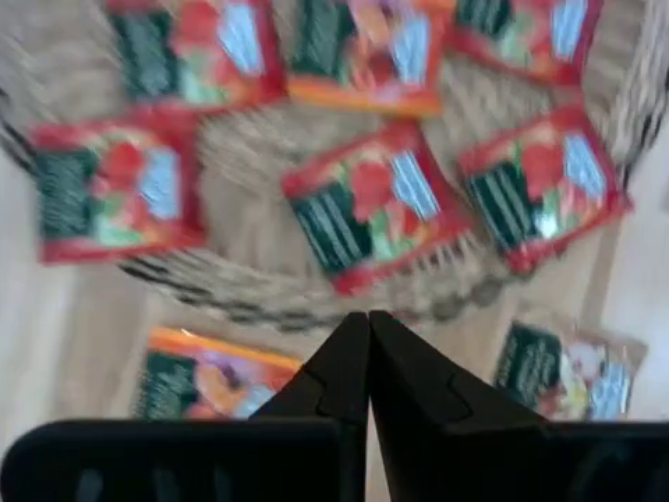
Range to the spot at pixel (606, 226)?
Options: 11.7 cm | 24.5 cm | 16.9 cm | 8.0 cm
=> 24.5 cm
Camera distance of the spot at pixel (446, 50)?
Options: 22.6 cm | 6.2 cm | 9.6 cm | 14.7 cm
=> 22.6 cm
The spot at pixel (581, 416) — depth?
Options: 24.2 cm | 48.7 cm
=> 24.2 cm
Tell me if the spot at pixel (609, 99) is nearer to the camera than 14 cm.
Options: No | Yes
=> No
